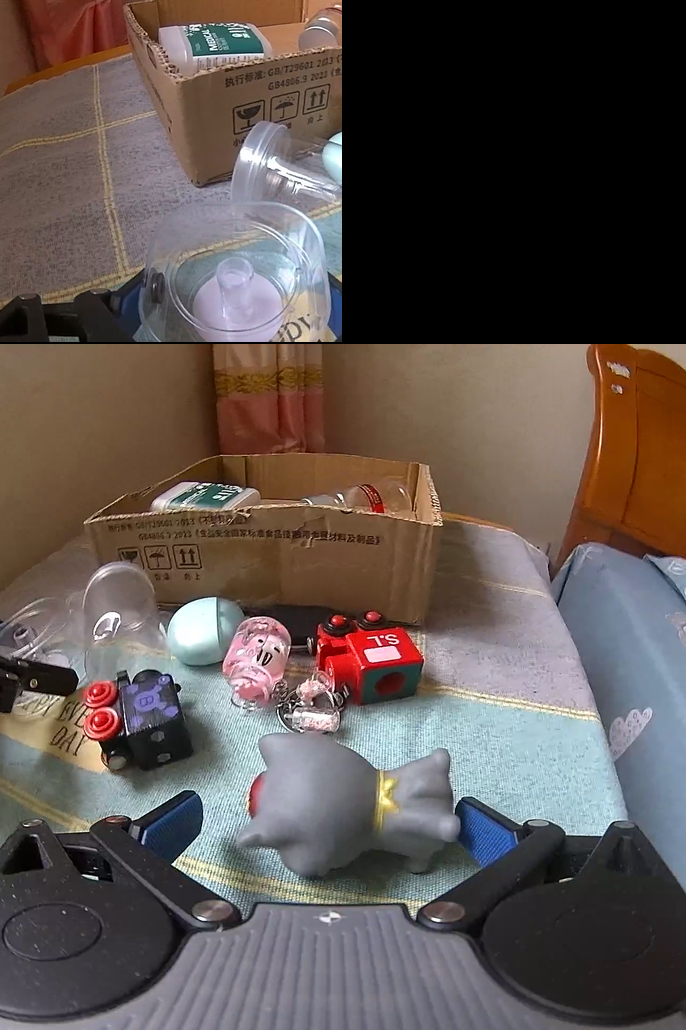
The point at [21, 258] or the point at [17, 305]: which one is farther away from the camera?
(1) the point at [21, 258]
(2) the point at [17, 305]
Answer: (1) the point at [21, 258]
The point at [73, 45] or the cardboard box located at [282, 77]: which one is farther away from the camera?
(1) the point at [73, 45]
(2) the cardboard box located at [282, 77]
Answer: (1) the point at [73, 45]
The point at [179, 54] or the point at [301, 264]: which one is farther away from the camera?
(1) the point at [301, 264]
(2) the point at [179, 54]
Answer: (2) the point at [179, 54]
What depth would a depth sensor at the camera report for the point at [112, 205]?
(1) 33 cm
(2) 21 cm
Answer: (2) 21 cm
